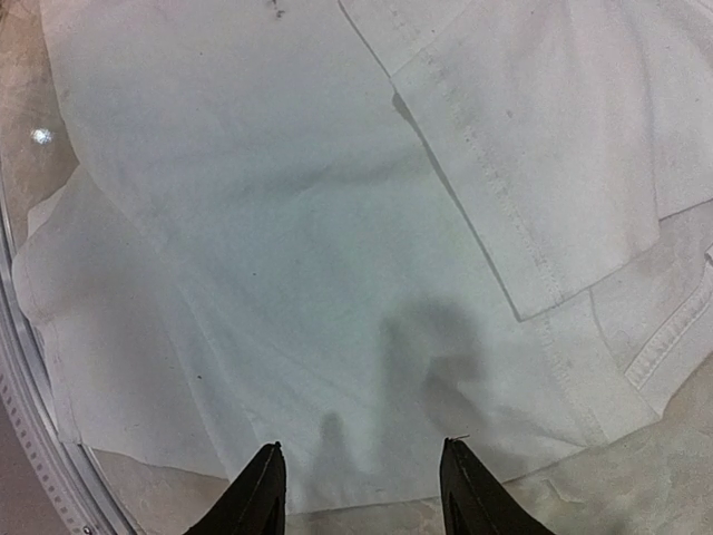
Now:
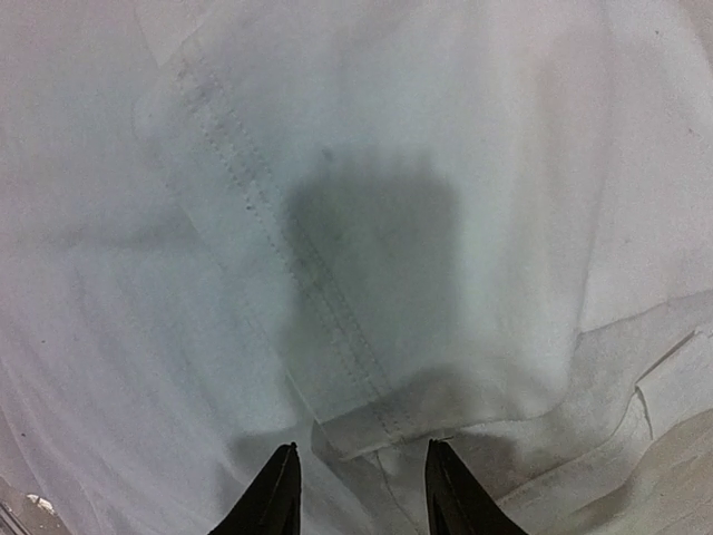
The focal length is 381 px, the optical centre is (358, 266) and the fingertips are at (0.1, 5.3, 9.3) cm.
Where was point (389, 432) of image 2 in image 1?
[552, 291]
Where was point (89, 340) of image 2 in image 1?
[312, 261]
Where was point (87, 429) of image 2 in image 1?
[285, 353]
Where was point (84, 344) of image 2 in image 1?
[304, 266]
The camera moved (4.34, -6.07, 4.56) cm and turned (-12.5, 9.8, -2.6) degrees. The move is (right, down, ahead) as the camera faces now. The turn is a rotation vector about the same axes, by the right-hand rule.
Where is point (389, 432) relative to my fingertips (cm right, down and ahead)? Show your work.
Match in image 1: (552, 291)
Lens distortion: noticeable, but triangulation still works here
Corrected for the turn = (552, 291) rotated by (12.5, -9.8, 2.6) degrees = (477, 215)
Shift in y = 215 - 432 = -217 px
Pixels from centre = 215 - 266 = -51 px
Depth = (focal length * move down - pixels from centre * move ahead) / shift = (381 * (-6.07) - (-51) * 4.56) / (-217) = (-2312.67 - (-232.56)) / (-217) = -2080.11 / (-217) = 9.6 cm
Right of the camera: about 0.8 cm
Down from the camera: about 4.5 cm
From the fingertips = (right, down, depth) - fingertips = (0.8, 4.5, 9.6) - (0.1, 5.3, 9.3) = (0.7, -0.8, 0.3) cm
Between the fingers? maybe
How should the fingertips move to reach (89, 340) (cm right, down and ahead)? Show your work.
Match in image 1: (312, 261)
Lens distortion: too large to triangulate
Depth: about 10.1 cm
Right of the camera: about -8.8 cm
Down from the camera: about 2.4 cm
From the fingertips = (right, down, depth) - fingertips = (-8.8, 2.4, 10.1) - (0.1, 5.3, 9.3) = (-8.9, -2.9, 0.8) cm
Between the fingers? no
